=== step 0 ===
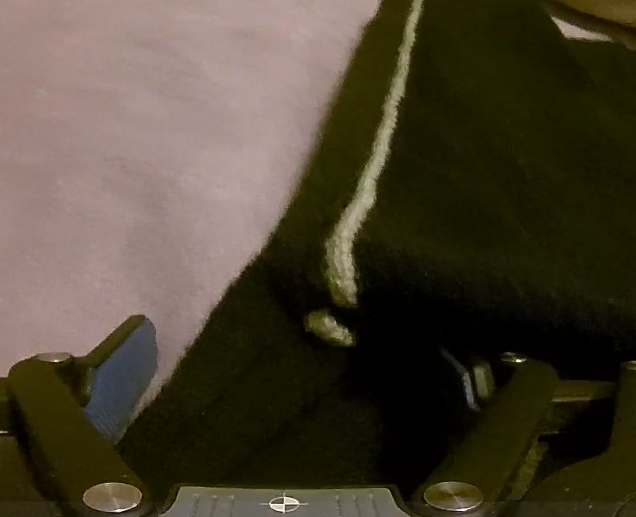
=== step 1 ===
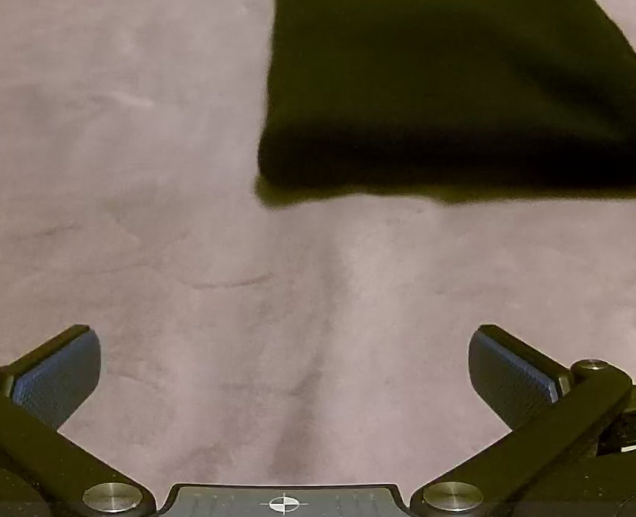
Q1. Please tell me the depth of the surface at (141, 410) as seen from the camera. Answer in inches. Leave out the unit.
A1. 9.7

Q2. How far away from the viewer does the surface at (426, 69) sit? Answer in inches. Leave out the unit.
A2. 12.9

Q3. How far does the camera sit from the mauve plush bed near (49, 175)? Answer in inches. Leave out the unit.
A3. 13.6

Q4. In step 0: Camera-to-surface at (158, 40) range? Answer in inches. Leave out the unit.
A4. 9.8

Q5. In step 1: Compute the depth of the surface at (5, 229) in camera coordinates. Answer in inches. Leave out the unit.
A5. 12.3

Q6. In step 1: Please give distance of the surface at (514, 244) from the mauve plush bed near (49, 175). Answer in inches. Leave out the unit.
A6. 11.6

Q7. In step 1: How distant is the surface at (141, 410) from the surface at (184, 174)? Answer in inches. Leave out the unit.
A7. 6.2

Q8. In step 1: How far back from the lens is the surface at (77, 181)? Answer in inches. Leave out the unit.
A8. 13.4

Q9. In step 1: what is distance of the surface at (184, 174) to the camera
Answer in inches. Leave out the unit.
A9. 13.6

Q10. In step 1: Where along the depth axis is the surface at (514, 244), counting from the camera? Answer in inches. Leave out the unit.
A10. 12.1

